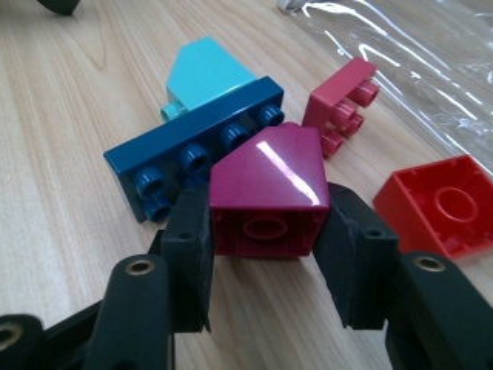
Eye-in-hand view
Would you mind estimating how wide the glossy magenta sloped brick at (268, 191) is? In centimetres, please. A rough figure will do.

About 3 cm across.

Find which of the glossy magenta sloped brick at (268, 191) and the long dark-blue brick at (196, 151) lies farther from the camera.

It's the long dark-blue brick.

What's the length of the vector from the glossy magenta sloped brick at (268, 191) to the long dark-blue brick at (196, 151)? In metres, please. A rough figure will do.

About 0.03 m apart.

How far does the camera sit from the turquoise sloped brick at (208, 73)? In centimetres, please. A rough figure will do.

Roughly 12 cm from the viewpoint.

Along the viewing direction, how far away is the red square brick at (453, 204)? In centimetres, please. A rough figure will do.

About 11 cm.

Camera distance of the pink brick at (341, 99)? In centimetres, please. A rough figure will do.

It's about 12 cm away.

